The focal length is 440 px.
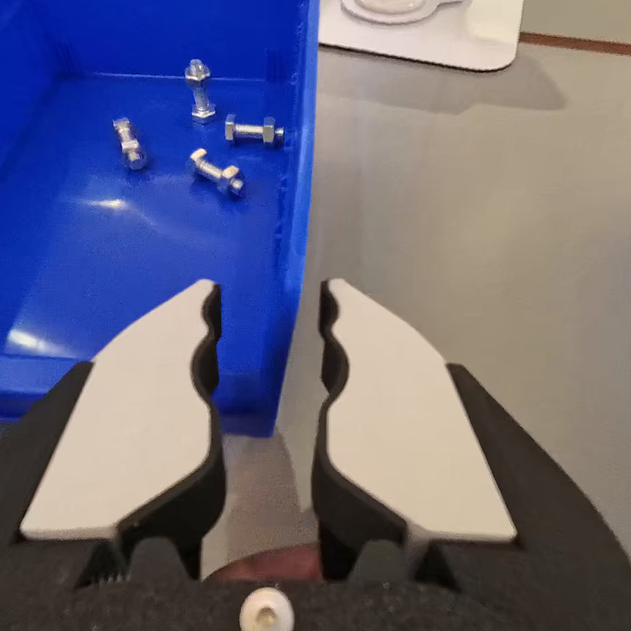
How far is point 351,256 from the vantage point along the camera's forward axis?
0.25m

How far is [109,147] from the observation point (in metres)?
0.28

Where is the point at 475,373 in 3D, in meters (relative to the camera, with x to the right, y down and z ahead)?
(0.073, 0.027, 0.212)

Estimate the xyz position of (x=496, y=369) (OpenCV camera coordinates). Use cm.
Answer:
(8.3, 2.5, 21.4)

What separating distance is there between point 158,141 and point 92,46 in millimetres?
104

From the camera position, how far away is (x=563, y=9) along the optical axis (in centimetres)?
41.8

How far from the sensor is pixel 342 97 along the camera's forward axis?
12.91 inches

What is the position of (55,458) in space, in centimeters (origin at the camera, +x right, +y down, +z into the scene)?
(-4.3, 2.4, 6.8)

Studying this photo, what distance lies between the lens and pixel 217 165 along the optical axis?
277mm

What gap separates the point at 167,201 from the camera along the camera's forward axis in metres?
0.26

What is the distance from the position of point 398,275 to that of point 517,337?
0.213ft

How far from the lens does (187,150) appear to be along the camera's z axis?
284mm

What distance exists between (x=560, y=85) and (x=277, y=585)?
1.338 feet

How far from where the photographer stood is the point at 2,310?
20.9 cm

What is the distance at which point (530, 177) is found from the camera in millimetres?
290
